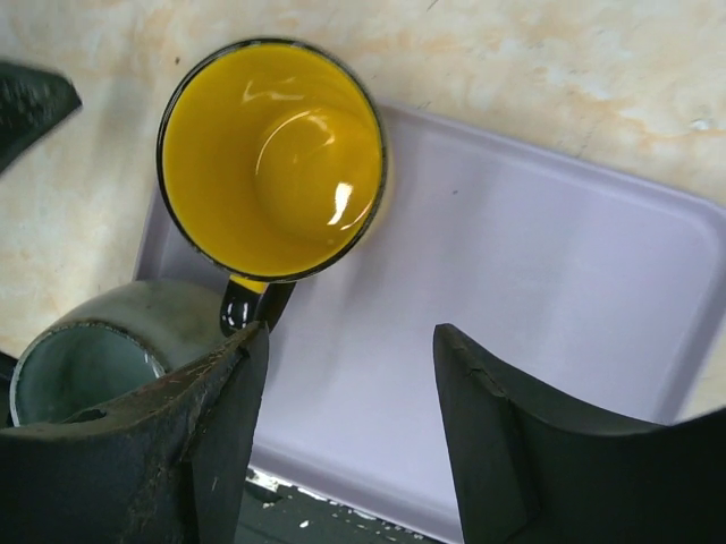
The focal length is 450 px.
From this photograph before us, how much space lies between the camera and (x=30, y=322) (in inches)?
11.15

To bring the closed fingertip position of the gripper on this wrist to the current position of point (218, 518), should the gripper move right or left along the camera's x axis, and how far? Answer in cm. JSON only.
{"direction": "left", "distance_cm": 2.8}

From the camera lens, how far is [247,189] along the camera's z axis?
0.234 metres

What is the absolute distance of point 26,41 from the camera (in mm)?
260

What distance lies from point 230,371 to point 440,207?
16.3 cm

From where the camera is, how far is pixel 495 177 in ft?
0.766

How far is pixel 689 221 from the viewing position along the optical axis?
224 mm

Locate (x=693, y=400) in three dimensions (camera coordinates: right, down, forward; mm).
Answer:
(178, 67, 236)

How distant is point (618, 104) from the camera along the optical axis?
0.731ft

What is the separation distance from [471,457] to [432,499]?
179mm

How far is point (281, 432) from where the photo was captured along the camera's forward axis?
267mm

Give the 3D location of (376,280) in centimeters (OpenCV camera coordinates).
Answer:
(0.7, 0.3, 24.9)

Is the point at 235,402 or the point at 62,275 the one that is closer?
the point at 235,402

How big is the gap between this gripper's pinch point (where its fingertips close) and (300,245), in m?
0.099

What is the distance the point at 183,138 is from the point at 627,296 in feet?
0.746

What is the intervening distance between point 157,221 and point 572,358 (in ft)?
0.816

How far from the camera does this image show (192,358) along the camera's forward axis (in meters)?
0.186

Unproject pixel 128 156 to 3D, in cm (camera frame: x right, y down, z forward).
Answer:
(-13.8, -7.0, 26.0)

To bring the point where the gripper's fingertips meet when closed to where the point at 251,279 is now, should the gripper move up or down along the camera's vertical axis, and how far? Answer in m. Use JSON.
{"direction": "up", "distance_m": 0.019}

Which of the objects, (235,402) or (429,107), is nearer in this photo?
(235,402)

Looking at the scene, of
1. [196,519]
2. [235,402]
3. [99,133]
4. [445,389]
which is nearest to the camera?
[196,519]

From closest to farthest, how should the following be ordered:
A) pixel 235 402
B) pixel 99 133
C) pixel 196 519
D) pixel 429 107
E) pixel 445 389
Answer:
1. pixel 196 519
2. pixel 235 402
3. pixel 445 389
4. pixel 429 107
5. pixel 99 133

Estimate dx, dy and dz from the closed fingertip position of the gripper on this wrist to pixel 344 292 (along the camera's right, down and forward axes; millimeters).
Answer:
(-7, -10, 103)

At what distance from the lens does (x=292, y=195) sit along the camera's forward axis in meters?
0.245

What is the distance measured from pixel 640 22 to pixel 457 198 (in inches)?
4.82

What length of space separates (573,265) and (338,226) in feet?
0.416

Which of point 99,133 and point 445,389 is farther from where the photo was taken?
point 99,133
